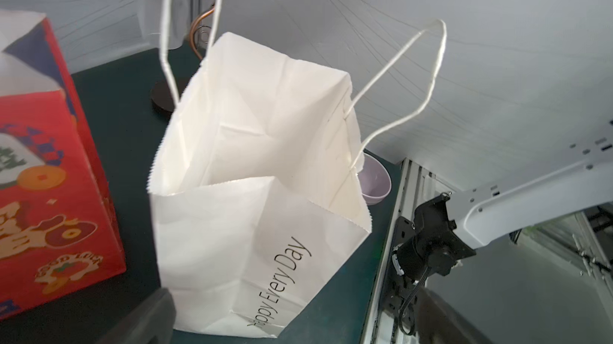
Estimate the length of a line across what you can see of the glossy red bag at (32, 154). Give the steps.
Actual size ≈ 28.6 cm
Edges: (32, 12), (32, 307)
Size in the image = 307 - 12 = 295 px
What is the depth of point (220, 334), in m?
0.320
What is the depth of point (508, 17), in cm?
45.7
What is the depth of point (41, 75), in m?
0.162
